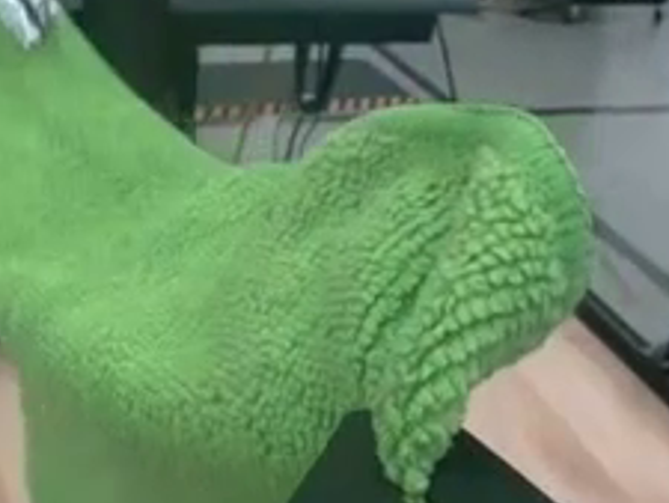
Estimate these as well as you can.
Find the depth of the spot at (652, 105). Answer in a sentence. -> I'd say 158.4 inches.
Find the depth of the spot at (343, 4). Answer in a sentence. -> I'd say 44.7 inches.
Find the depth of the spot at (498, 415). Answer in a sentence. -> I'd say 28.0 inches.
Find the depth of the spot at (557, 444). Answer in a sentence. -> I'd say 27.3 inches.
Find the depth of the spot at (637, 352). Answer in a sentence. -> I'd say 30.9 inches.
Find the depth of the spot at (667, 287). Answer in a sentence. -> I'd say 109.1 inches.
What is the distance between the camera and the spot at (361, 19)? Tell me briefly. -> Looks like 45.3 inches.
Let me check the distance from the spot at (343, 4) to the spot at (667, 287). Tell me briefly. -> About 75.6 inches, straight-line.
